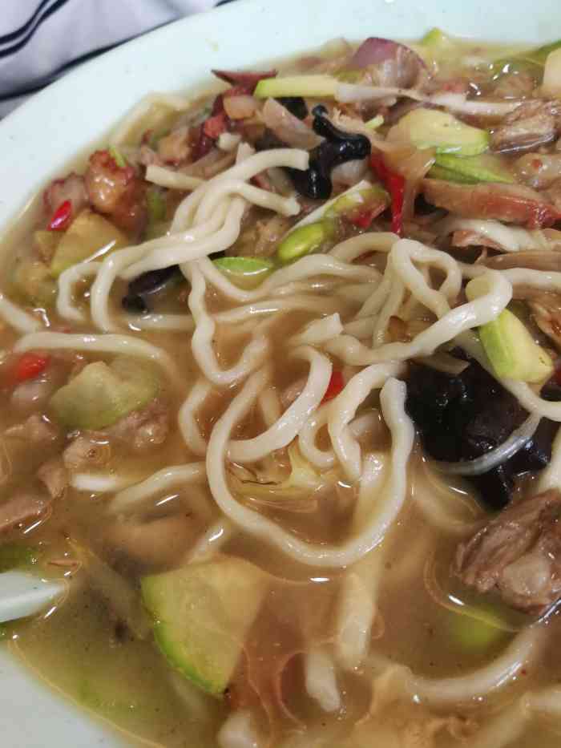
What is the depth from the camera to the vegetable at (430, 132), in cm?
19.9
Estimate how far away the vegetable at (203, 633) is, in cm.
13.3
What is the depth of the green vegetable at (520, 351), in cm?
15.3
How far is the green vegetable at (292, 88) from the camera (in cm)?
19.1
